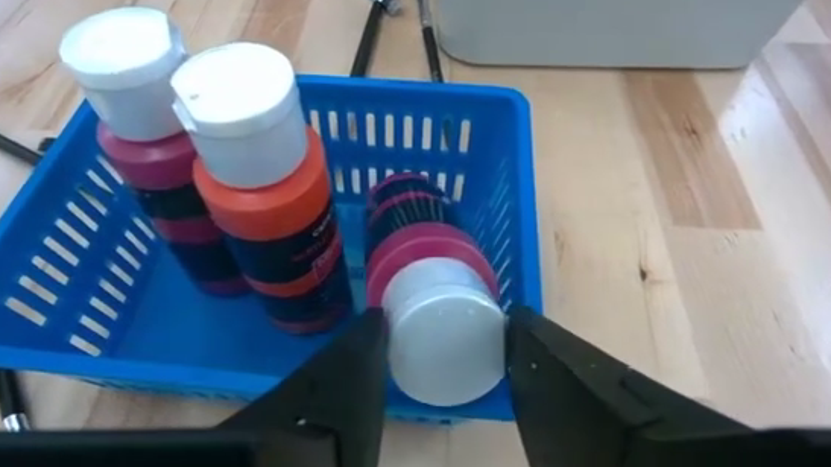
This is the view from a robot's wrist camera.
How far should the jaws open to grab the white cap at pixel column 236, row 87 in mm? No need to be exact. Don't use digits. twenty-five millimetres
what depth is the blue slatted basket at pixel column 73, row 301 at
I need it in mm. No need to be exact. Don't use digits. one hundred fifty-six millimetres
